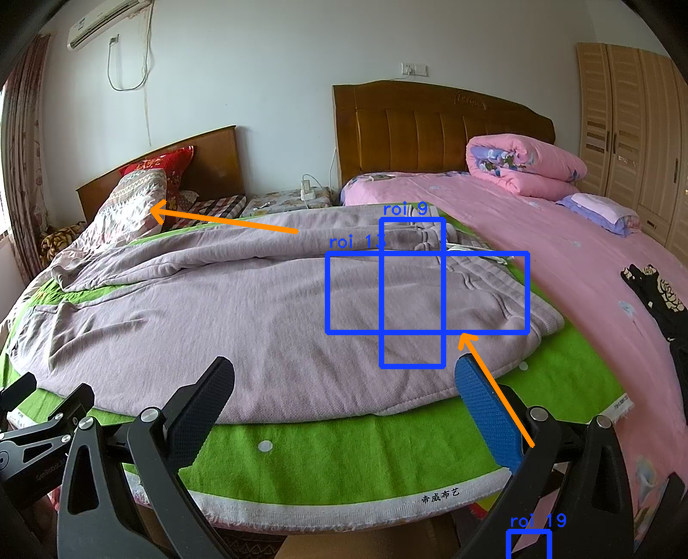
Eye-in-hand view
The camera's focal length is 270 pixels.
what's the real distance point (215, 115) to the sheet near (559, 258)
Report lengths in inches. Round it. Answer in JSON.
{"answer_in": 73}
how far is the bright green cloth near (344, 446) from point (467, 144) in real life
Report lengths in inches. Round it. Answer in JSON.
{"answer_in": 71}
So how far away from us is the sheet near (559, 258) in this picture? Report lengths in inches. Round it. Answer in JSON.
{"answer_in": 22}
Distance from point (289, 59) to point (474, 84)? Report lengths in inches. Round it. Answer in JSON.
{"answer_in": 50}
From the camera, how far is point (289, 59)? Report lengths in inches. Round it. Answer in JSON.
{"answer_in": 46}
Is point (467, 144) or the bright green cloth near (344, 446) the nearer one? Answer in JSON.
{"answer": "bright green cloth near (344, 446)"}
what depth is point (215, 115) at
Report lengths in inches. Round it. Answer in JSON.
{"answer_in": 50}
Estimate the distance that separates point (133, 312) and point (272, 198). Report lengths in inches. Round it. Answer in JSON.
{"answer_in": 53}
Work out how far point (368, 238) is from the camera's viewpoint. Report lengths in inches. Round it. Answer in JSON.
{"answer_in": 16}
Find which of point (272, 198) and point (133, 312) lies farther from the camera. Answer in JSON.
{"answer": "point (272, 198)"}
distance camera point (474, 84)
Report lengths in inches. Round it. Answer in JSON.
{"answer_in": 52}
